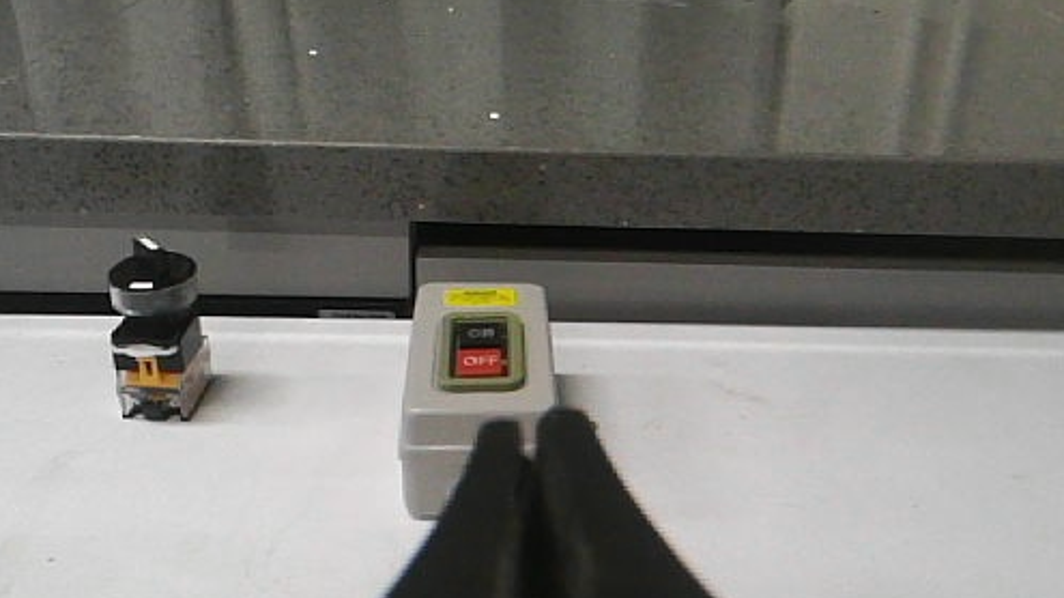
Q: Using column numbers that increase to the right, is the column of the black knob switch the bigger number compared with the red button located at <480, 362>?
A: no
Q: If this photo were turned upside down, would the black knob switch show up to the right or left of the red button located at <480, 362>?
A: right
